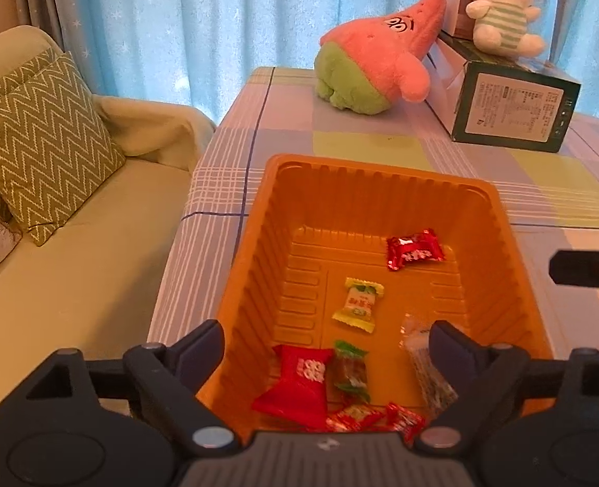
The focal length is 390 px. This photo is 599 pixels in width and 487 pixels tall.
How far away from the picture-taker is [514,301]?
251mm

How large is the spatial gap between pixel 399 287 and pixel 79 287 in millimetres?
687

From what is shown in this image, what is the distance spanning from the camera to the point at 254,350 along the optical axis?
24.9 centimetres

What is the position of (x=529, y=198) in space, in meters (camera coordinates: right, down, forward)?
(0.291, -0.056, 0.429)

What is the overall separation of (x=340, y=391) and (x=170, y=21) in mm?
1076

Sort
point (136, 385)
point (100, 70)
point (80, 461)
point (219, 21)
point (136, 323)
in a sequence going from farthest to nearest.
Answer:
point (100, 70), point (219, 21), point (136, 323), point (136, 385), point (80, 461)

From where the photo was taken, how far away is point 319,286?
32.9 centimetres

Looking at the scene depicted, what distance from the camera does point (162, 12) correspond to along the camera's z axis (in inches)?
36.03

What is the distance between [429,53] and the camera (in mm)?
592

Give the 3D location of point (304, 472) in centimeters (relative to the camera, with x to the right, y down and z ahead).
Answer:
(0.0, 3.6, 5.3)

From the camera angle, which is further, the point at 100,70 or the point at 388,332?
the point at 100,70

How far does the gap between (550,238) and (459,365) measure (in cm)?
36.5

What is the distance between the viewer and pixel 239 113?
550 mm

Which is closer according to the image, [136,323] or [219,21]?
[136,323]

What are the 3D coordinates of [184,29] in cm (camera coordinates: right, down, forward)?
(-33.1, -59.1, 93.5)

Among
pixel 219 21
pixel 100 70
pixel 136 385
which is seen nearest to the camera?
pixel 136 385

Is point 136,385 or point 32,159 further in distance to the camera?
point 32,159

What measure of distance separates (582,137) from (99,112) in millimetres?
1192

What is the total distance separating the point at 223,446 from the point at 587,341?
361 mm

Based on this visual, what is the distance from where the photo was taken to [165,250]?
82.5cm

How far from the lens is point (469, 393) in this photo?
0.072 metres

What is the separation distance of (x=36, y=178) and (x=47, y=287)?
0.884ft

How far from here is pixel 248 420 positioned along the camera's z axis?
22.6cm
